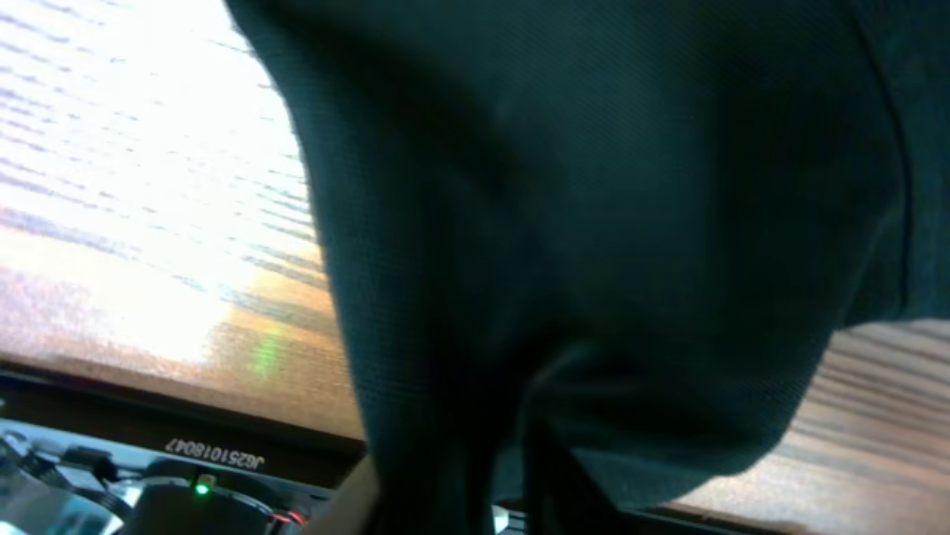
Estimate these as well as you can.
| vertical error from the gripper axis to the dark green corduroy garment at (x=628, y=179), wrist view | up 40 mm |
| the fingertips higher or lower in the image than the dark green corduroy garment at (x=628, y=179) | lower |
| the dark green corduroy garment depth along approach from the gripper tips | 43 mm |
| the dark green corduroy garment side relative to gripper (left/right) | right |
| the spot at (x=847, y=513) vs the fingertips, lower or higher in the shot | lower |
